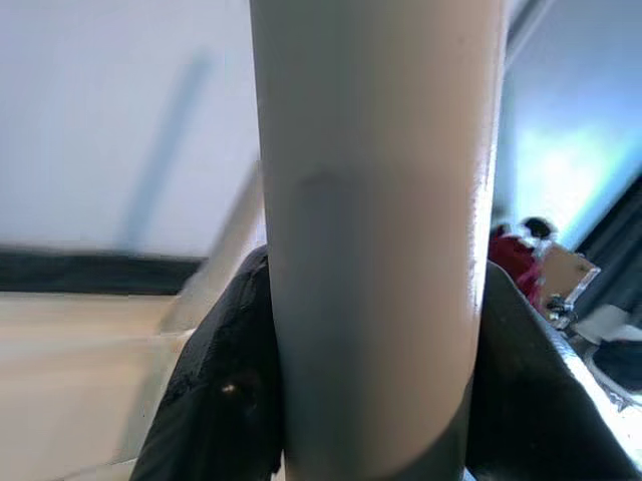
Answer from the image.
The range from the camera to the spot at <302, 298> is 0.060m.
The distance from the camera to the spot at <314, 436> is 0.063m.
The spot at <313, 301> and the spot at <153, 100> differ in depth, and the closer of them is the spot at <313, 301>.
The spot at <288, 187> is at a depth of 0.060m.
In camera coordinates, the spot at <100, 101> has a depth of 0.363m.
